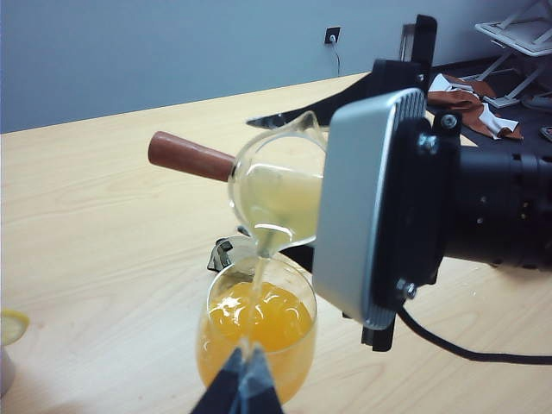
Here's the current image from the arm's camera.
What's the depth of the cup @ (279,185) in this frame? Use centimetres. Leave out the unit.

19.7

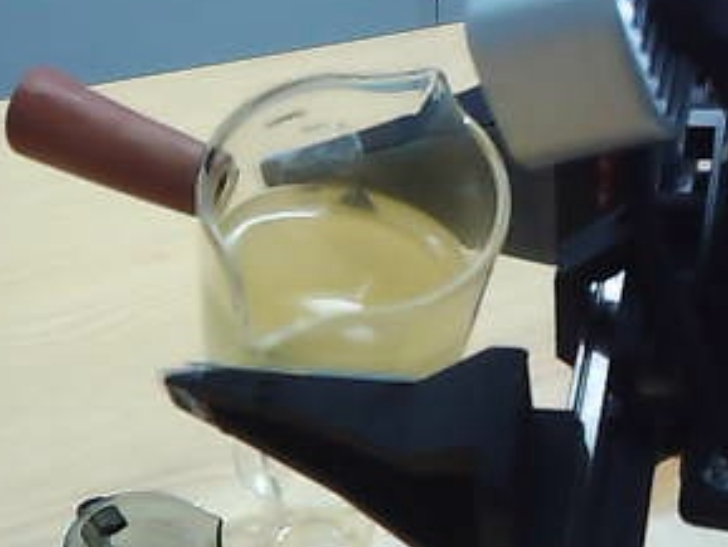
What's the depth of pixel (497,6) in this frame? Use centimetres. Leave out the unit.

15.0

